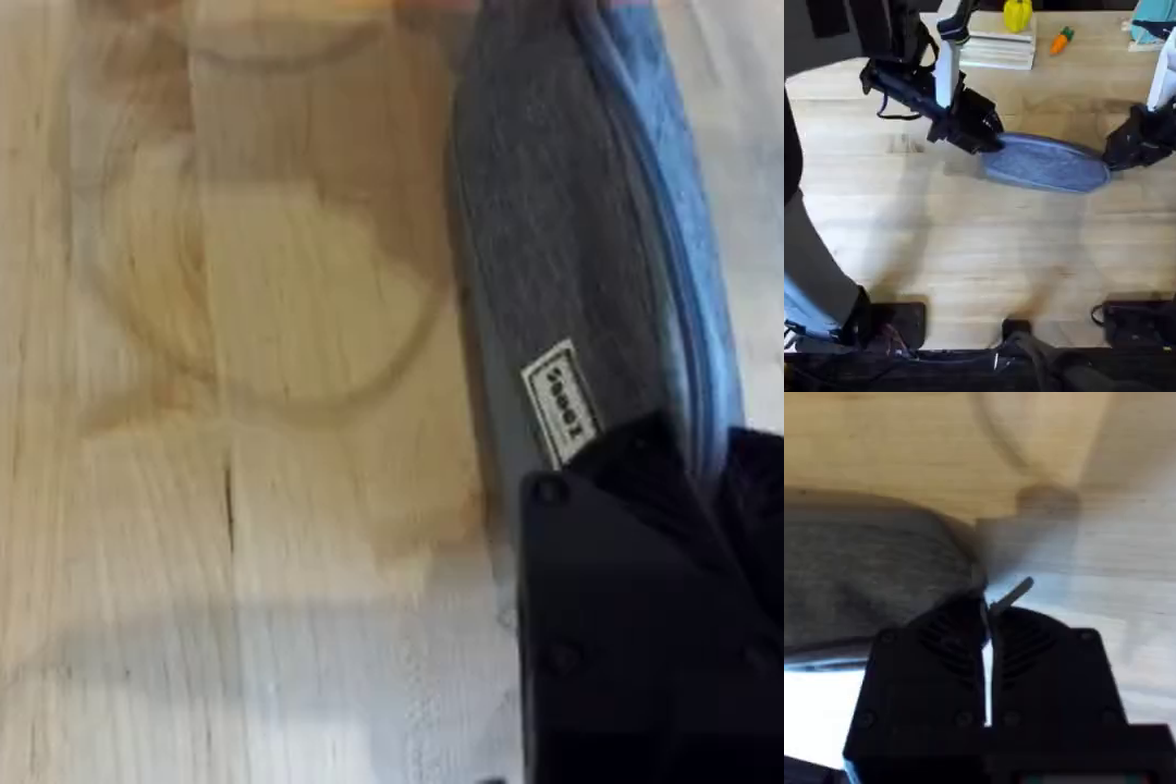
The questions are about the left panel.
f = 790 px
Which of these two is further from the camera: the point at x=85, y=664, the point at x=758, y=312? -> the point at x=758, y=312
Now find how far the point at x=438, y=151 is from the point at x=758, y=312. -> 0.145 m
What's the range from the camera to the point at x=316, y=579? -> 0.264 m
